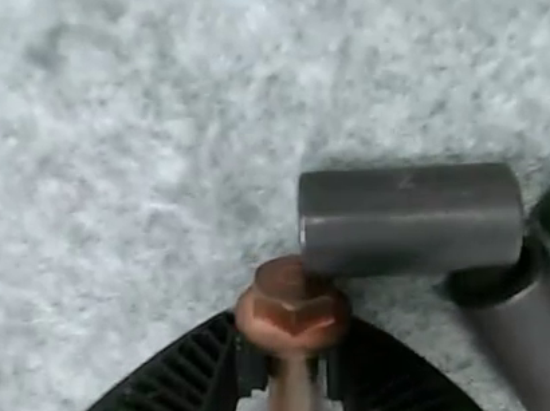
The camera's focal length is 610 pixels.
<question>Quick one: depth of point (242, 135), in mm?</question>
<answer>Approximately 109mm.</answer>
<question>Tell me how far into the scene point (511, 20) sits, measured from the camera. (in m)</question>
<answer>Approximately 0.099m.</answer>
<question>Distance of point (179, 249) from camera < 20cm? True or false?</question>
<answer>True.</answer>
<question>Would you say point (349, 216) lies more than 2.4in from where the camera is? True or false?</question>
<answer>True.</answer>
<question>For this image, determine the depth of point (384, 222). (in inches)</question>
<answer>Approximately 4.0in.</answer>
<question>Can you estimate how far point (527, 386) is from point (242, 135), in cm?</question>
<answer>Approximately 7.4cm.</answer>
